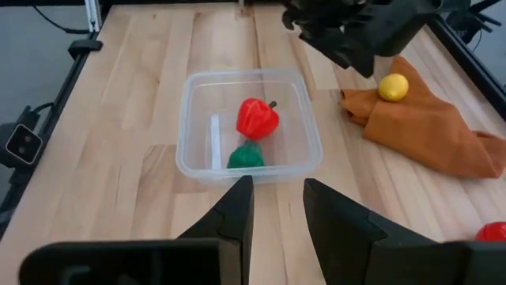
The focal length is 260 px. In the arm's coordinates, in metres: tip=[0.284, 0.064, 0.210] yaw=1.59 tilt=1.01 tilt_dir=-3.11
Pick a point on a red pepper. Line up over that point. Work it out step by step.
Red pepper: pixel (257, 119)
Spot straight below the gripper: (263, 280)
Error right in the image: about -0.006 m
Error up in the image: about 0.190 m
Image right, in the arm's axes = (cos(yaw), sin(yaw)) = (cos(1.59), sin(1.59)) = (-0.019, 1.000)
Image up, in the arm's axes = (-sin(yaw), cos(yaw)) = (-1.000, -0.019)
Move = error right * image right + error up * image up = -0.006 * (-0.019, 1.000) + 0.190 * (-1.000, -0.019) = (-0.190, -0.010) m
Target = tip + move = (0.284, 0.064) + (-0.190, -0.010) = (0.094, 0.054) m
Distance to move = sqrt((-0.190)^2 + (-0.010)^2) = 0.190 m
Lined up before the move (within 0.02 m)? 0.190 >= 0.02, so no
